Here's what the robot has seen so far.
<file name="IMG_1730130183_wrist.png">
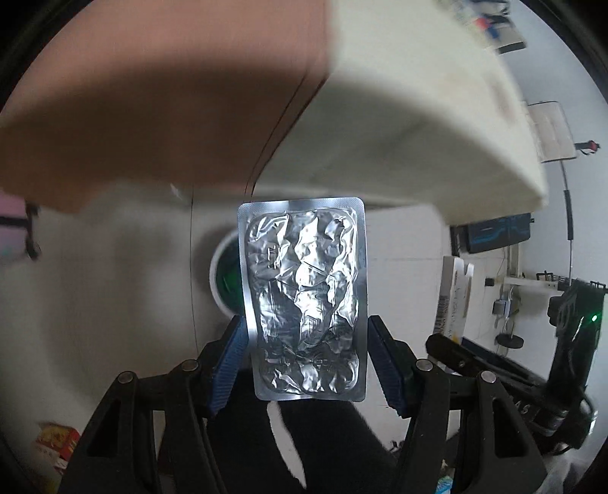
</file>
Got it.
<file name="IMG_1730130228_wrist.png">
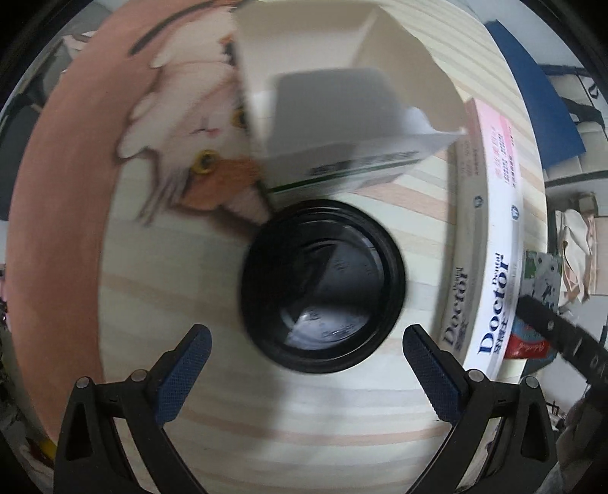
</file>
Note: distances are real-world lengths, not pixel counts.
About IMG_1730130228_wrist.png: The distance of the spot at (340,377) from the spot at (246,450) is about 11.9 cm.
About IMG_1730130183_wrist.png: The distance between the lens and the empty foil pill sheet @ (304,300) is 12.8 cm.
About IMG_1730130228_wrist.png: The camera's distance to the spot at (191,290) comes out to 15.8 cm.
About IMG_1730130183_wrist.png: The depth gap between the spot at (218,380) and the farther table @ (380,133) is 11.8 cm.
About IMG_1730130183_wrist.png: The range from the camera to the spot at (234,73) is 10.9 cm.
